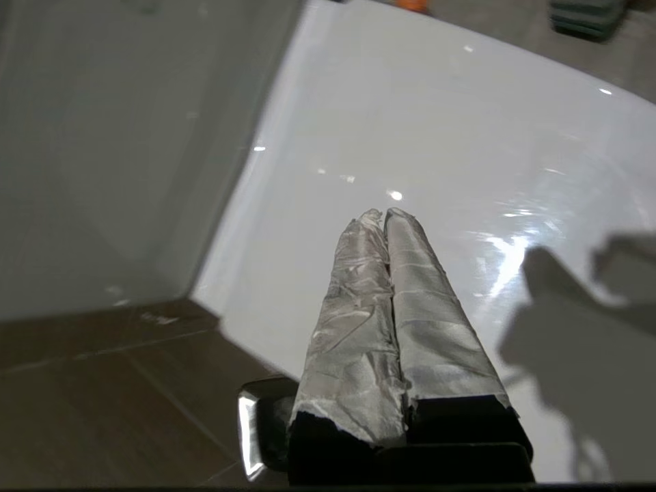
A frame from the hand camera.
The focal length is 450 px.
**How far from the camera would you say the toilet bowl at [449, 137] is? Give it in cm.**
About 38.9 centimeters.

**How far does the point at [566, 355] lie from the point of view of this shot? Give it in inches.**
About 14.1 inches.

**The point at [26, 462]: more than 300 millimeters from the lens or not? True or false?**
True.

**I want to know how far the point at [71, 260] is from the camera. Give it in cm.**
About 41.9 centimeters.

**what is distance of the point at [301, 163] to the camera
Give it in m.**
About 0.462 meters.

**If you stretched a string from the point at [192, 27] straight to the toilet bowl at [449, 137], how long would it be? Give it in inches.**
About 10.0 inches.

